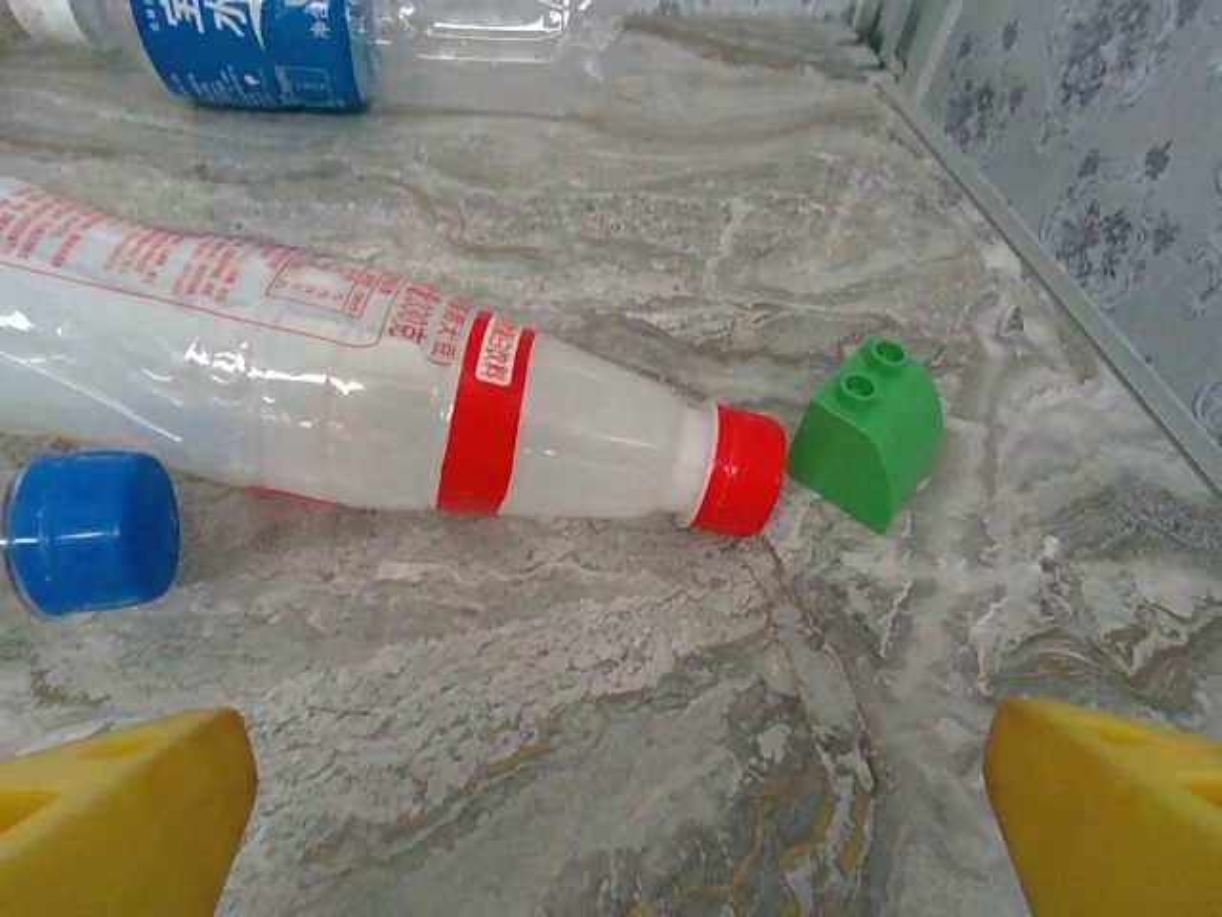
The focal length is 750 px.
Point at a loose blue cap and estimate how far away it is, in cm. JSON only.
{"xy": [86, 532], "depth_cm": 13.0}
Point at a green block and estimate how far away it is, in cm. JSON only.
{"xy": [869, 434], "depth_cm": 17.5}
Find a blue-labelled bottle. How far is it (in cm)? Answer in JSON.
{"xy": [287, 39], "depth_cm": 25.1}
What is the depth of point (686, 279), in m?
0.248
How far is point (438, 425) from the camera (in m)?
0.149
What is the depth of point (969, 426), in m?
0.219
